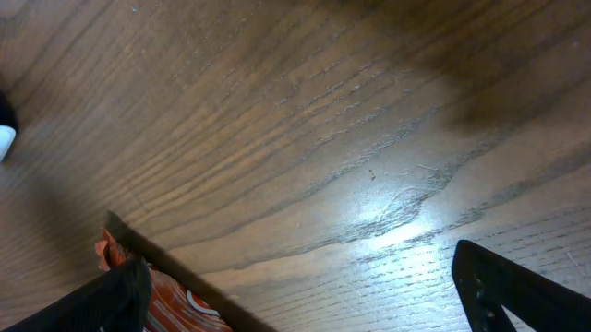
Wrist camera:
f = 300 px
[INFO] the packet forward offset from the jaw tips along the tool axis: 0.077 metres.
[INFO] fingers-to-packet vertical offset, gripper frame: 0.114 metres down.
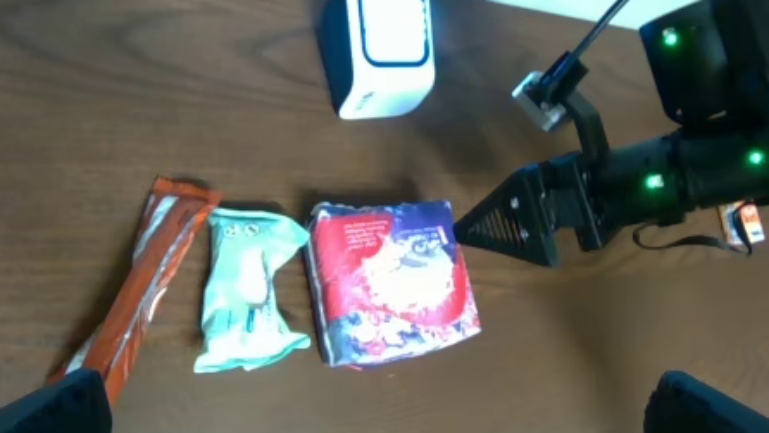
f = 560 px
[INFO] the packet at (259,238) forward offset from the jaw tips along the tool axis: 0.294 metres.
